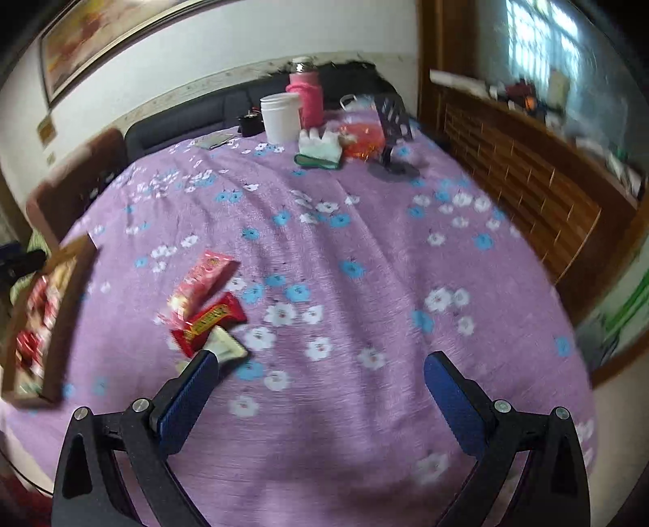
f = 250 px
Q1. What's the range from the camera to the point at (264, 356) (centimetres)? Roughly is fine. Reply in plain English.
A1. Somewhere near 18 centimeters.

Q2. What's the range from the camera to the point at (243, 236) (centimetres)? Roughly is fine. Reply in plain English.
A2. Somewhere near 28 centimeters.

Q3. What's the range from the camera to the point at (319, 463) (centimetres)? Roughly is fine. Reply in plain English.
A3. Somewhere near 13 centimeters.

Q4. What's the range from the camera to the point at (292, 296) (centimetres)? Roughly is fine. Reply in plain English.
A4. Somewhere near 22 centimeters.

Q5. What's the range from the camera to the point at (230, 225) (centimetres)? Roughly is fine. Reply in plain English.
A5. Somewhere near 30 centimeters.

